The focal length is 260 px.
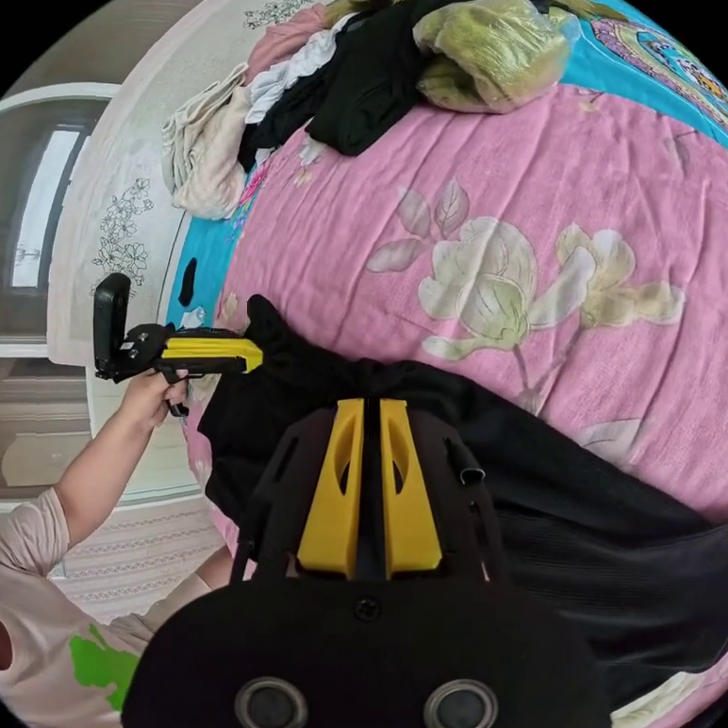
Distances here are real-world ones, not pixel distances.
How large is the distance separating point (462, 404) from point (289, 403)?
158 mm

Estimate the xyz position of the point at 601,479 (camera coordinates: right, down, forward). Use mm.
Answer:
(121, 54, 92)

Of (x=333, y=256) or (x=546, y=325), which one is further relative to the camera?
(x=333, y=256)

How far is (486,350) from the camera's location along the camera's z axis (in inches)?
5.90

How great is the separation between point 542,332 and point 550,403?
0.130 feet

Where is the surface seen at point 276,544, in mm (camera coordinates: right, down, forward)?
(-23, 46, 55)

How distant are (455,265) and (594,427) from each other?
0.420 feet

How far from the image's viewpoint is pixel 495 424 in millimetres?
132

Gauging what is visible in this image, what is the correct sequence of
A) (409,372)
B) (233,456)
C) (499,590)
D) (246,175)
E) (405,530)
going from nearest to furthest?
(499,590) → (405,530) → (409,372) → (233,456) → (246,175)

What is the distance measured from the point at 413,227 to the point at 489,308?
0.09m

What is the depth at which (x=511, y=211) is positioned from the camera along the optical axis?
0.466 ft

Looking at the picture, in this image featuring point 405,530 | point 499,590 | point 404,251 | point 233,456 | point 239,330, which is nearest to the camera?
point 499,590

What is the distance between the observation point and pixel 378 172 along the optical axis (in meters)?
0.22

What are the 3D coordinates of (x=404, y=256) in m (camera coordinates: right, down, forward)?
(0.030, -0.081, 0.192)

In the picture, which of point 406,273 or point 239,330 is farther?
point 239,330

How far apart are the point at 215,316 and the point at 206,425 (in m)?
0.21

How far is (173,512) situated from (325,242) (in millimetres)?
1705

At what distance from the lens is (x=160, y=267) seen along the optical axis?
0.67 metres

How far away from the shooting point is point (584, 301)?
11.3 centimetres

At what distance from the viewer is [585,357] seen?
0.367ft

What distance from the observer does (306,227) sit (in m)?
0.28

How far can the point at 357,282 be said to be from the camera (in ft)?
0.72

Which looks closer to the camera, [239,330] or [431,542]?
[431,542]
